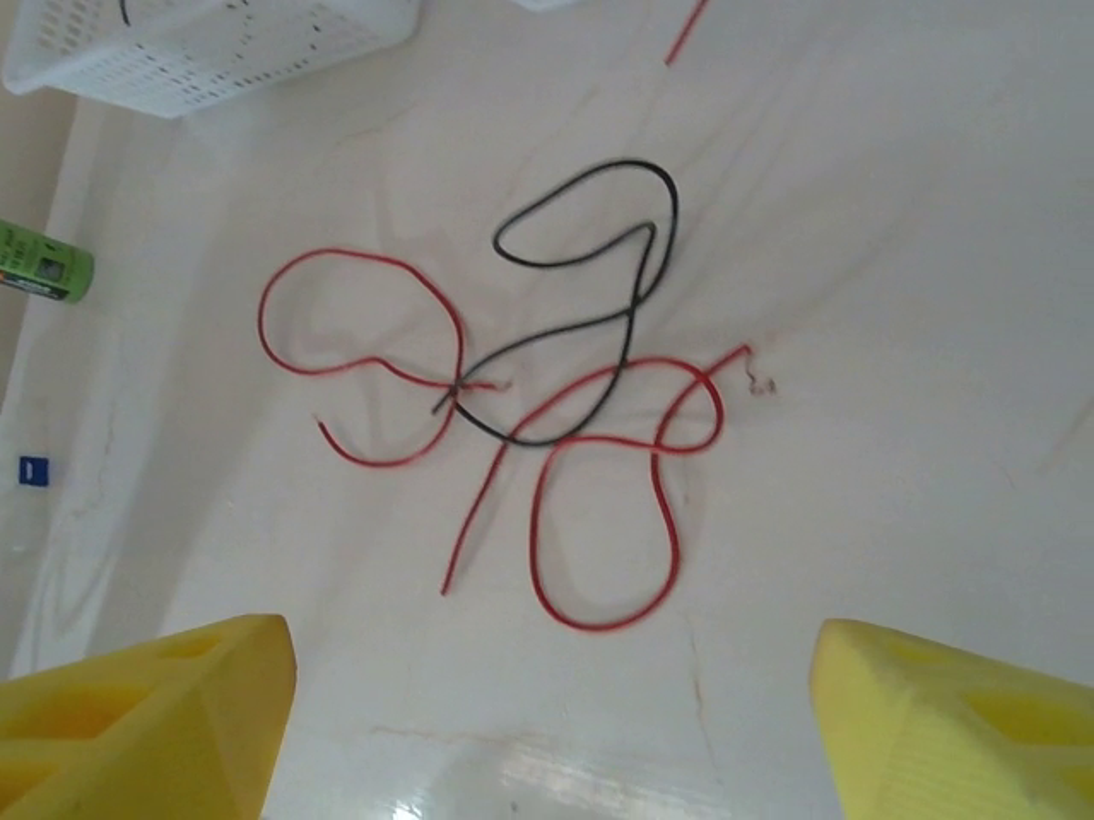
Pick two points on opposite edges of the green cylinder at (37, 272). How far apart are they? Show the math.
Real size ≈ 4.7 cm
Endpoints: (31, 293), (49, 240)
Size in the image = √((49 − 31)² + (293 − 240)²) = 56 px
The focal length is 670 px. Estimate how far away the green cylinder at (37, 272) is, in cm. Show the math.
Depth = focal length × real size / size in the image = 670 × 4.7 / 56 = 56.2 cm
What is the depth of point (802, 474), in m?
0.26
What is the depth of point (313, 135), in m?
0.46
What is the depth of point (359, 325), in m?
0.40
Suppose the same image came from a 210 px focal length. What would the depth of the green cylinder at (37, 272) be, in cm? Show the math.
Depth = focal length × real size / size in the image = 210 × 4.7 / 56 = 17.6 cm
